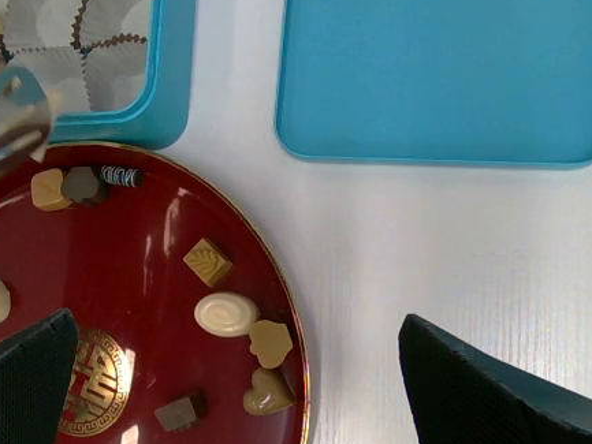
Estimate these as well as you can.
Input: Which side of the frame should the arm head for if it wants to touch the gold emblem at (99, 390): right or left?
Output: left
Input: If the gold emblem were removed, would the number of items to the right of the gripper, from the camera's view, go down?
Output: no
